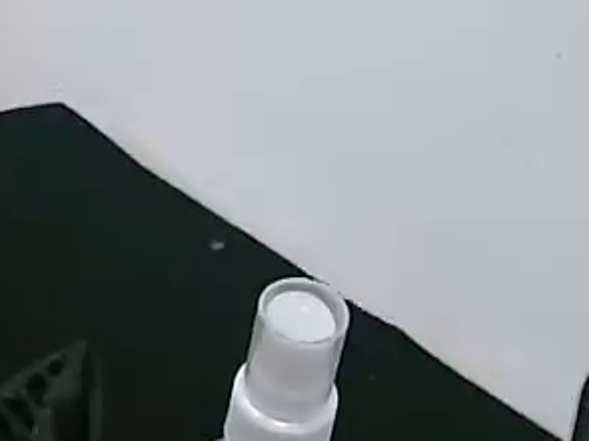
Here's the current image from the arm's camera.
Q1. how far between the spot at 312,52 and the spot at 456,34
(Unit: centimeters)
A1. That's roughly 8.2 cm.

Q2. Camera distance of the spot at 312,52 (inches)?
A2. The depth is 19.3 in.

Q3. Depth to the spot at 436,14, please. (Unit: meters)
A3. Maybe 0.446 m.

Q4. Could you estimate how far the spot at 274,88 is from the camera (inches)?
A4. Somewhere near 20.2 in.

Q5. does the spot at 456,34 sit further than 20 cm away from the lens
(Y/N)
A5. Y

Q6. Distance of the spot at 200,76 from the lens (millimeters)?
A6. Depth: 538 mm.

